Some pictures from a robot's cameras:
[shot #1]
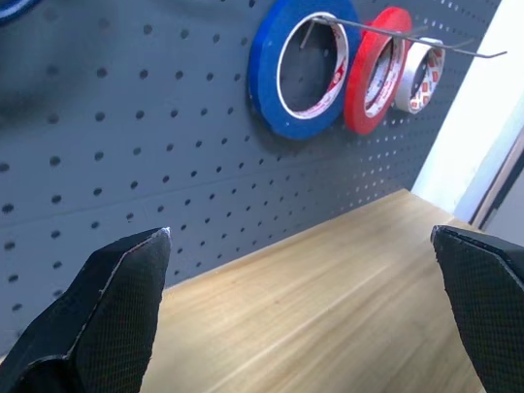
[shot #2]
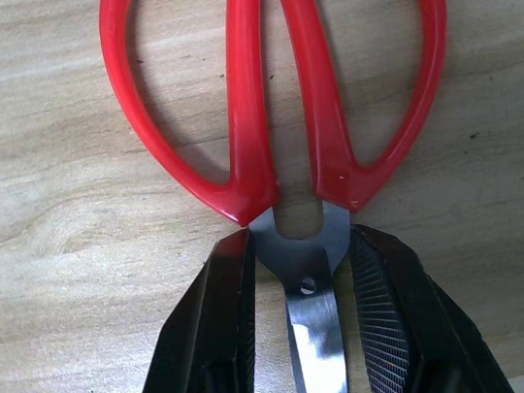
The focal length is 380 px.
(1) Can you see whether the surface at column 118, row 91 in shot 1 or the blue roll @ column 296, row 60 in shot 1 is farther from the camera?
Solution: blue roll @ column 296, row 60 in shot 1
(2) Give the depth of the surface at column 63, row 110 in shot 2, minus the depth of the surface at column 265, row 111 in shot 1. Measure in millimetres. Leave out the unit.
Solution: -172
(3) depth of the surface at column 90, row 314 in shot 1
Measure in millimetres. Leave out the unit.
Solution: 62
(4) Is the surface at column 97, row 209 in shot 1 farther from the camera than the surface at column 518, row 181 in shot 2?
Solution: yes
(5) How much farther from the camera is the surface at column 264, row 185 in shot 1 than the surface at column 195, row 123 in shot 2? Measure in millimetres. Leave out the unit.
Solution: 249
